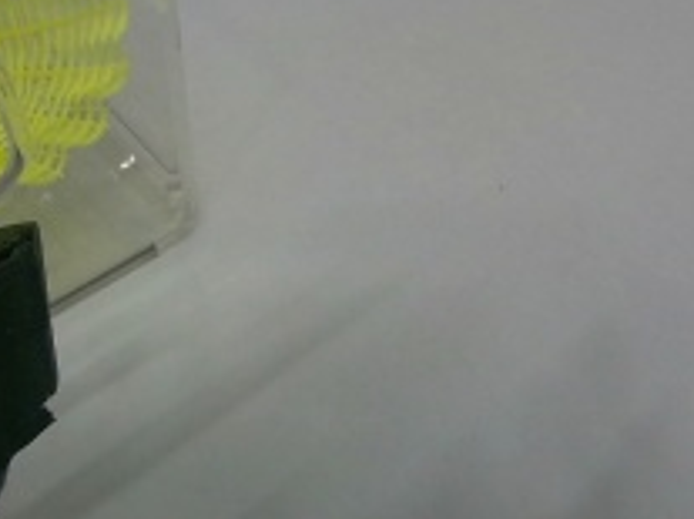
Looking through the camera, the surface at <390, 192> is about 6.8 inches away.
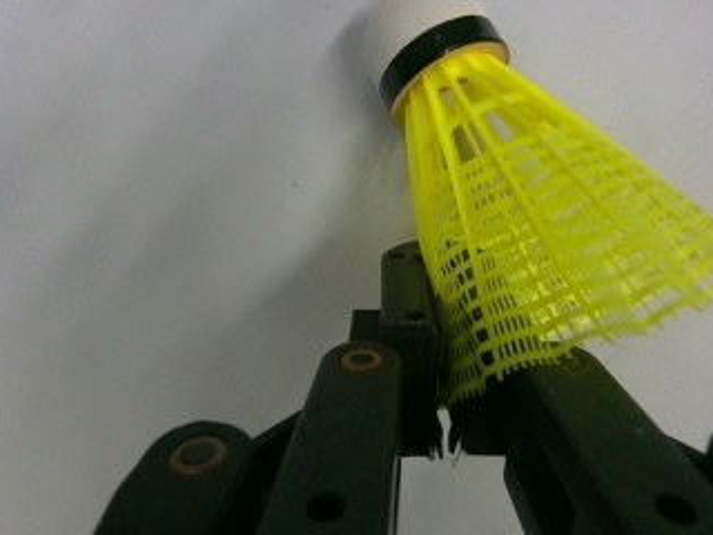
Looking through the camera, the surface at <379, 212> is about 4.5 inches away.
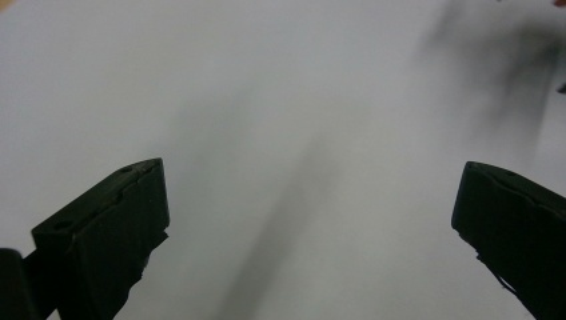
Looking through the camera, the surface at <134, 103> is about 8.8 inches away.
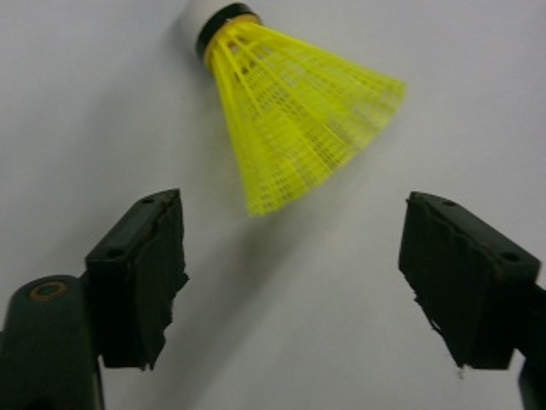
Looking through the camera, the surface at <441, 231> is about 3.4 inches away.
